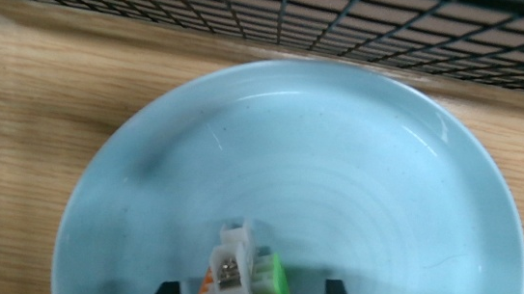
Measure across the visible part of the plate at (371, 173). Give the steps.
Real span ≈ 17.6 cm
Edges: (61, 222), (520, 222)
Span in the image = 520 - 61 = 459 px
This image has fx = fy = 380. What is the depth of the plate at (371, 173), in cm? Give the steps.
Depth = focal length · real span / span in the image = 380 · 17.6 / 459 = 14.6 cm
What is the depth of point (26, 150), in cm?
15.1
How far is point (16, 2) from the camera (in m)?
0.140
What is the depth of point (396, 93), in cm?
13.8
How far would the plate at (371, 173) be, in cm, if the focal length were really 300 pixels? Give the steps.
Depth = focal length · real span / span in the image = 300 · 17.6 / 459 = 11.5 cm
